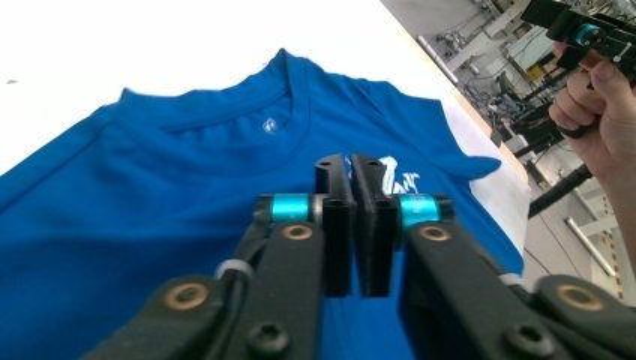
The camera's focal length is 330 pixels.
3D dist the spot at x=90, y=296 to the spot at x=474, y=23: 3.66 metres
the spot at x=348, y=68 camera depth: 0.31 metres
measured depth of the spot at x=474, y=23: 3.05 metres
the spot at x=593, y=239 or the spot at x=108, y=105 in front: The spot at x=108, y=105
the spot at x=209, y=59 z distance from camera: 0.21 metres
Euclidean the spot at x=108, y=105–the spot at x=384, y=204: 0.13 metres
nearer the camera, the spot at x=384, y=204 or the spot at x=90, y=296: The spot at x=384, y=204
